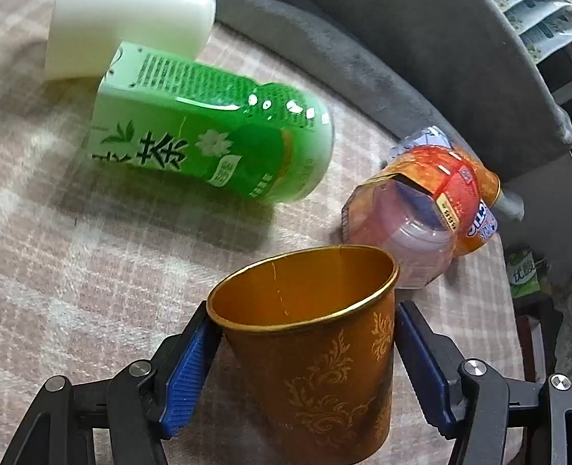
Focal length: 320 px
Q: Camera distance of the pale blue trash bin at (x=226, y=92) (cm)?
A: Can't see any pale blue trash bin
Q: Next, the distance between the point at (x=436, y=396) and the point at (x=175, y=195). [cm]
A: 14.5 cm
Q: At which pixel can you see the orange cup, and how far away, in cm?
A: (x=314, y=354), 8.3 cm
